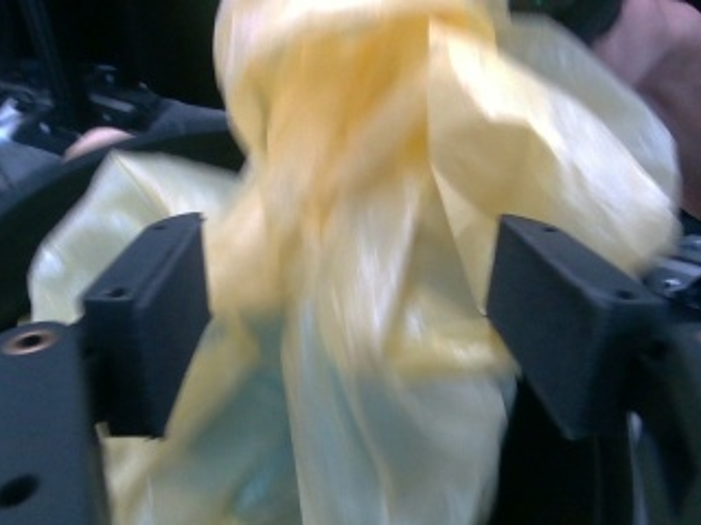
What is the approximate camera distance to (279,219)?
121 mm

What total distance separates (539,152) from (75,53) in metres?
1.742

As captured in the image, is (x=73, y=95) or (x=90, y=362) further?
(x=73, y=95)

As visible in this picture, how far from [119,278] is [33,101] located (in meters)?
1.943

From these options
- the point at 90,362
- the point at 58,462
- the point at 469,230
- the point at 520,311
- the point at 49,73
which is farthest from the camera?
the point at 49,73

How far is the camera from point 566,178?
0.110m

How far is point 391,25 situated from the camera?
0.371ft

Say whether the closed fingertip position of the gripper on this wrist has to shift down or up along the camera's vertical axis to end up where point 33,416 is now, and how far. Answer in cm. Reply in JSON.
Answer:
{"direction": "down", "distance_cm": 2.3}

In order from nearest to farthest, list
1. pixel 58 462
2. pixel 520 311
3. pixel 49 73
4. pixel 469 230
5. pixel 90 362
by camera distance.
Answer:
pixel 58 462
pixel 90 362
pixel 520 311
pixel 469 230
pixel 49 73

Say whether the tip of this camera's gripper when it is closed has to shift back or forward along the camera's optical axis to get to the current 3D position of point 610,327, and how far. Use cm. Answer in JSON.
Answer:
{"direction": "back", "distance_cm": 3.6}

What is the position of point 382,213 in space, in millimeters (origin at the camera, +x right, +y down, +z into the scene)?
(7, -12, 113)

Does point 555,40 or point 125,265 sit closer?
point 125,265

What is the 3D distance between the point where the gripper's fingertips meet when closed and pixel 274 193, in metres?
0.025

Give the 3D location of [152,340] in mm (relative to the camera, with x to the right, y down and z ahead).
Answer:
(-32, 13, 76)

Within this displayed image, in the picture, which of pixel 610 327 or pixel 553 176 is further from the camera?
pixel 553 176

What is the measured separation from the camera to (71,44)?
142.2 centimetres

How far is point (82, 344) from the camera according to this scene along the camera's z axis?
7.0cm

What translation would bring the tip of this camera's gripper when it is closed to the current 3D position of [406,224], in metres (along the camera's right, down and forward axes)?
(0.015, -0.004, 0.005)

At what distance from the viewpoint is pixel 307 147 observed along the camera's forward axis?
121 millimetres

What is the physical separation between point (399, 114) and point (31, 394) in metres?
0.092

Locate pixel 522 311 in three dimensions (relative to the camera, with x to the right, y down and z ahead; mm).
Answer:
(33, 10, 94)

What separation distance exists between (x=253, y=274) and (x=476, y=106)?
0.069m

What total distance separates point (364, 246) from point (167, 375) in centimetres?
5.3

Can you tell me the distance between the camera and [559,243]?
0.092 meters

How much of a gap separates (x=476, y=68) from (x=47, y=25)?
1.669m

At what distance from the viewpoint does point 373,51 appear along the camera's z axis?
116mm

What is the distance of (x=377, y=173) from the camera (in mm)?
115
